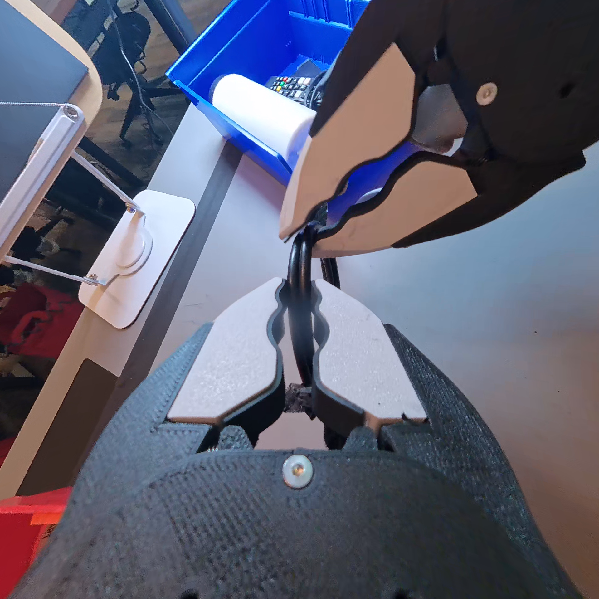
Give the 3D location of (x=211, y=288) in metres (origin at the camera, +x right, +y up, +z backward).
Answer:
(-0.118, 0.015, -0.339)

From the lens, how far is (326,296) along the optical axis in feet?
0.366

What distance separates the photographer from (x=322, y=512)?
0.146 ft

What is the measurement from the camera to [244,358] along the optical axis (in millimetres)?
80

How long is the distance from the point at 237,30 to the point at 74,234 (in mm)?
2237

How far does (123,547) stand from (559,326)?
11.11 inches

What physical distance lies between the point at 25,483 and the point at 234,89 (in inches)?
23.83

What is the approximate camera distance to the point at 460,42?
3.13 inches

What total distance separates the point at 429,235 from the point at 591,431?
0.194m

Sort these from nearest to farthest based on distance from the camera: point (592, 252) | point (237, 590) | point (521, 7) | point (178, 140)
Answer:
1. point (237, 590)
2. point (521, 7)
3. point (592, 252)
4. point (178, 140)

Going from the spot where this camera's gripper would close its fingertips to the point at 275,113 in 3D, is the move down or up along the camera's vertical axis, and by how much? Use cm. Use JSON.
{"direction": "up", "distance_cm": 20.1}

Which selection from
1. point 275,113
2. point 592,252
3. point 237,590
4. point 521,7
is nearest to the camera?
point 237,590

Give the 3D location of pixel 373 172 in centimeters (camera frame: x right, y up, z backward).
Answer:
(8.4, 14.4, -28.4)

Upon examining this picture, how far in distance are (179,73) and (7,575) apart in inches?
24.63

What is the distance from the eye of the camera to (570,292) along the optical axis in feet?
0.663

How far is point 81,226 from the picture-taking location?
6.245ft

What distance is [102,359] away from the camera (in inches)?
14.58

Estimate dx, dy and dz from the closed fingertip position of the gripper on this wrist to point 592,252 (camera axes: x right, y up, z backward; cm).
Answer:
(23.9, 2.9, -6.0)

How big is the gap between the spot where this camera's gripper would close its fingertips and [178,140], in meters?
0.500

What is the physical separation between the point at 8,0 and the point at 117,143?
247.7 centimetres

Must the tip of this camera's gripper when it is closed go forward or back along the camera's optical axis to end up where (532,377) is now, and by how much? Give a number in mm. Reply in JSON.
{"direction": "forward", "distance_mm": 51}

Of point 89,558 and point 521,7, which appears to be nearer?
point 89,558

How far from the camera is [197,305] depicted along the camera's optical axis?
13.29 inches

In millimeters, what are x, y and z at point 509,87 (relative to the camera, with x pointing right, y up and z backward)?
(69, 70, -83)

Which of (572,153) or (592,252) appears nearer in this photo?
(572,153)

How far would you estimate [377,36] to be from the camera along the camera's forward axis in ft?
0.282

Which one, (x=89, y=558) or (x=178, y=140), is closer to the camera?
(x=89, y=558)
